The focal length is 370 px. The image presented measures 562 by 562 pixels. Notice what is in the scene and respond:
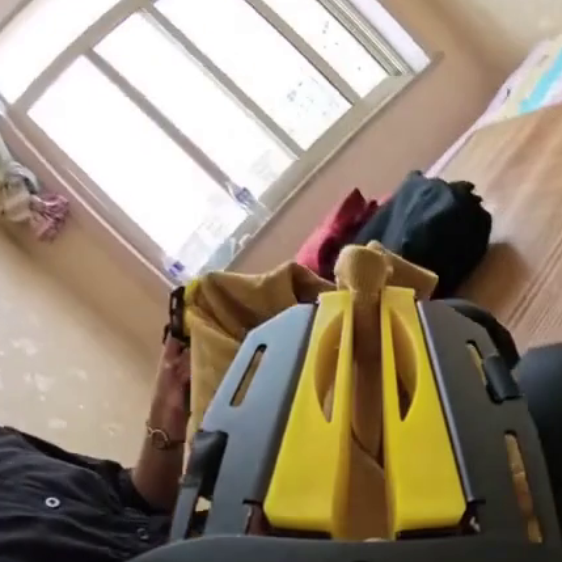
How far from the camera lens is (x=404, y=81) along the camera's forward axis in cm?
179.6

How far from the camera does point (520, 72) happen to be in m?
1.308

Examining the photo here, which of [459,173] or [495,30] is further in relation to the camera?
[495,30]

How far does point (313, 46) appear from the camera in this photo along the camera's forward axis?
6.361 feet

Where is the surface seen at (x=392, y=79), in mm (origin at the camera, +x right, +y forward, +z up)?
(612, 1933, 1214)

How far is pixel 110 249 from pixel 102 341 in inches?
17.48

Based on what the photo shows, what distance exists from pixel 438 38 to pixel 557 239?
1.843 metres

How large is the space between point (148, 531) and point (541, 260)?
0.728 metres

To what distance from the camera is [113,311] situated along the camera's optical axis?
1.718 m

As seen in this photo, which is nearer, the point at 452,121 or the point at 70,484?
the point at 70,484

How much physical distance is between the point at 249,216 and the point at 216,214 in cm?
18.9

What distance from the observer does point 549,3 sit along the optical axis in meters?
1.142

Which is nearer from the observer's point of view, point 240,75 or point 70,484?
point 70,484

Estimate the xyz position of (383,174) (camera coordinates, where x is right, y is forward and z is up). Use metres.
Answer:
(0.505, 1.772, 0.547)

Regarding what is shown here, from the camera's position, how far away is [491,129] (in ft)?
3.744

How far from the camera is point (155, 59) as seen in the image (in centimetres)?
187.2

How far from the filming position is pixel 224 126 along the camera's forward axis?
1.938 metres

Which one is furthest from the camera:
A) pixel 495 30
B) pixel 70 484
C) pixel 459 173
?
pixel 495 30

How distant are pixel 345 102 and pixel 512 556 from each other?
2247mm

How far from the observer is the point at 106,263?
1.706 metres

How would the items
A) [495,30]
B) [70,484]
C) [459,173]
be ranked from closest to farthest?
[70,484] → [459,173] → [495,30]

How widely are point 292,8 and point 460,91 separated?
1129 millimetres

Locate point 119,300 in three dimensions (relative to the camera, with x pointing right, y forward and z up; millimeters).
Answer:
(-787, 1723, -87)
